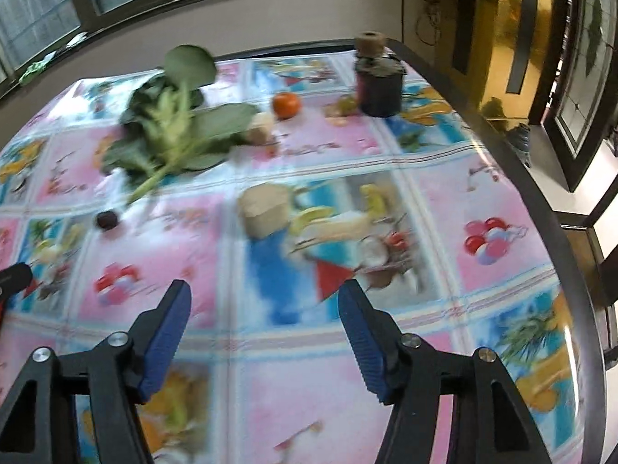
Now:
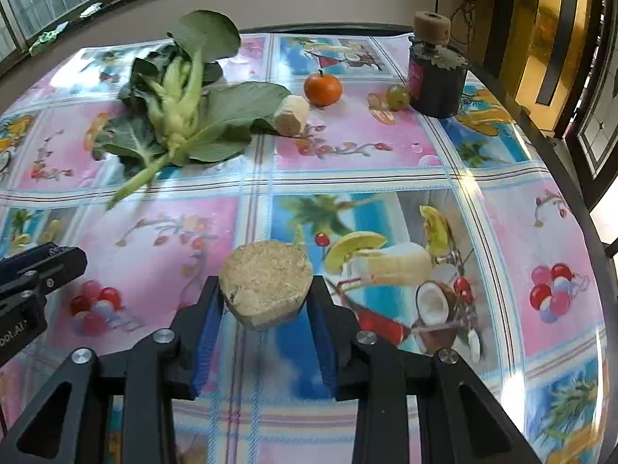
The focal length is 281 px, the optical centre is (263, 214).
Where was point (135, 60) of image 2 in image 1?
[133, 91]
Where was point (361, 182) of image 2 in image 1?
[316, 172]
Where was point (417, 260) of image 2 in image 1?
[358, 223]
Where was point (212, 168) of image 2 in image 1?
[202, 174]
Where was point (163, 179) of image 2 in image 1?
[164, 185]
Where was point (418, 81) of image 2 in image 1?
[363, 89]
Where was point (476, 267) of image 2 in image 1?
[409, 224]
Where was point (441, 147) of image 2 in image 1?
[383, 140]
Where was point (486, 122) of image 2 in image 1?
[426, 115]
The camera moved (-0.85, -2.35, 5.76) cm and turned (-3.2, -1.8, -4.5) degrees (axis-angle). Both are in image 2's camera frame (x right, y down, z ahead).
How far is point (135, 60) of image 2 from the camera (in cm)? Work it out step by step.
In image 1: (133, 91)
Lens distortion: too large to triangulate
Estimated depth ≈ 20.8 cm
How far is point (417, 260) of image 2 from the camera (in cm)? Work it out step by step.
In image 1: (358, 223)
Lens distortion: too large to triangulate
Estimated depth ≈ 13.3 cm
